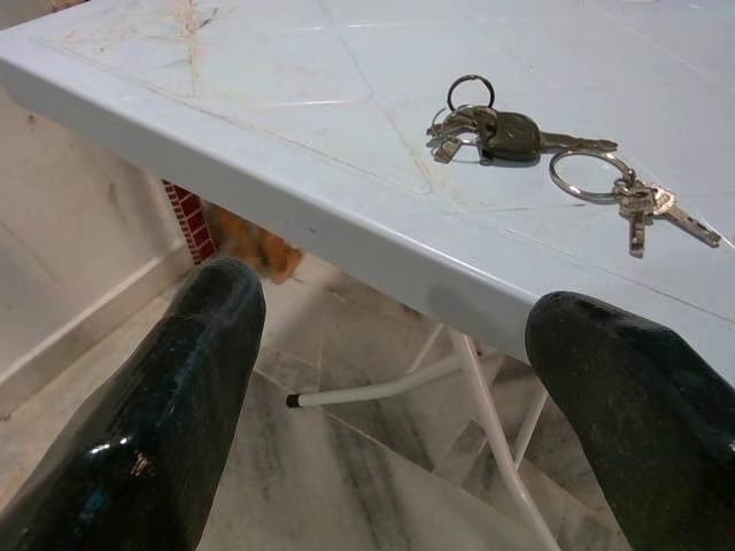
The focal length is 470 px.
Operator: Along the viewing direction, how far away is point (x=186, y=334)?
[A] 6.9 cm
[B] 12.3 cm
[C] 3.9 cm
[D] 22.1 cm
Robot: A
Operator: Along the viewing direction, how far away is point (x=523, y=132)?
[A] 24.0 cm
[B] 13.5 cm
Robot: A
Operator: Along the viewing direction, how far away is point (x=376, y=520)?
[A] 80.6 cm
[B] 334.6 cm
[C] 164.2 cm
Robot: A
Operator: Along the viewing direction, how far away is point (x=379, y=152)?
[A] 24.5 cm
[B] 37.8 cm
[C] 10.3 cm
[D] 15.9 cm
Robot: A
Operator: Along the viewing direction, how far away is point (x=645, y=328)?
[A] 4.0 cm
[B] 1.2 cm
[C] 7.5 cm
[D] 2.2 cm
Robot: C
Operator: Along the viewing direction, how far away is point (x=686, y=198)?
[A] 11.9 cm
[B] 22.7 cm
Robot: B
